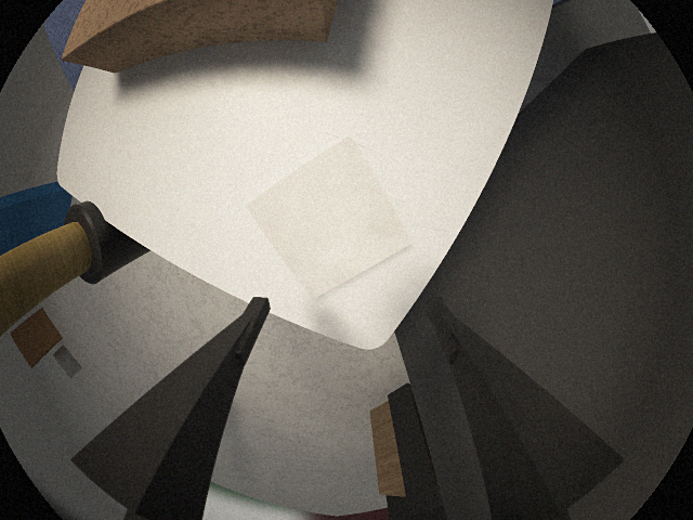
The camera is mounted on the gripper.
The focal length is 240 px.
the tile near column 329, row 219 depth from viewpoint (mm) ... 157
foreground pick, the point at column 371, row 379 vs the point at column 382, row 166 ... point at column 382, row 166
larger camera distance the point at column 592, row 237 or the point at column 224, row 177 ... point at column 592, row 237
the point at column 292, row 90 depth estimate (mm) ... 128
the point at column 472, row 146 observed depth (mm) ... 143
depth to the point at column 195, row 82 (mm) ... 118
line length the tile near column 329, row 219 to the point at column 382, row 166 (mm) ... 50
